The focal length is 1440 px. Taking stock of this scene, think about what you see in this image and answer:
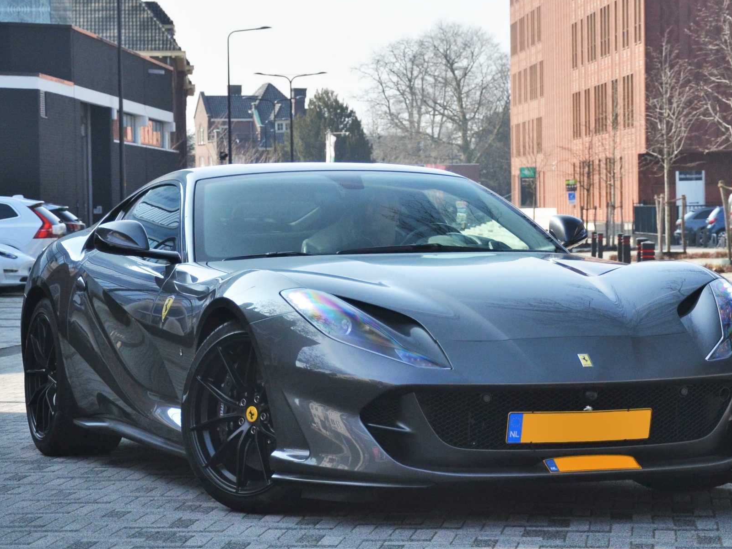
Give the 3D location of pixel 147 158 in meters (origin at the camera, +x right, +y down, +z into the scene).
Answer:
(-10.04, -5.36, 66.46)

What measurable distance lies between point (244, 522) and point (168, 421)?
77 centimetres

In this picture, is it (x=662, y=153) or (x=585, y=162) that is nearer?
(x=662, y=153)

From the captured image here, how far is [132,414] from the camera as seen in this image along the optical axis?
6.26 m

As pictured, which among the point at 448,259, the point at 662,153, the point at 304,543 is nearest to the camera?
the point at 304,543

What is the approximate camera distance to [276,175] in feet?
20.9

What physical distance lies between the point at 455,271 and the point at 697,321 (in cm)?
92

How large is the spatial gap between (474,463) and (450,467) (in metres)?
0.08

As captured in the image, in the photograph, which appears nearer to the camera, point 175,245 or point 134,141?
point 175,245

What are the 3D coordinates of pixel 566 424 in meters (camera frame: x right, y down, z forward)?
(0.68, 0.51, 4.87)

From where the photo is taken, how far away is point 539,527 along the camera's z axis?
5.03 metres

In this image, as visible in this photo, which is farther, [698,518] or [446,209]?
[446,209]

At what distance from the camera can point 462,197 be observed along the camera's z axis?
6400 mm

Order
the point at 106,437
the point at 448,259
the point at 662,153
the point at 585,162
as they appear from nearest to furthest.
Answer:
the point at 448,259 < the point at 106,437 < the point at 662,153 < the point at 585,162

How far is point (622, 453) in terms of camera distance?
4.92 metres

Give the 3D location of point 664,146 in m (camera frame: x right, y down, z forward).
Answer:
(9.15, -3.93, 43.82)

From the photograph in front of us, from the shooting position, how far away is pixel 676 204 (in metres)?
57.2

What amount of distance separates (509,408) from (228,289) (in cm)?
123

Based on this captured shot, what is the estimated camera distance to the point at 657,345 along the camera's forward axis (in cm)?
497

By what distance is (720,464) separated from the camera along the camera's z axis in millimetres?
5087

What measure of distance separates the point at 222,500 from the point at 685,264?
2048mm

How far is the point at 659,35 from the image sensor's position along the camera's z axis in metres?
65.4

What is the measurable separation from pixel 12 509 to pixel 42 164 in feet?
146
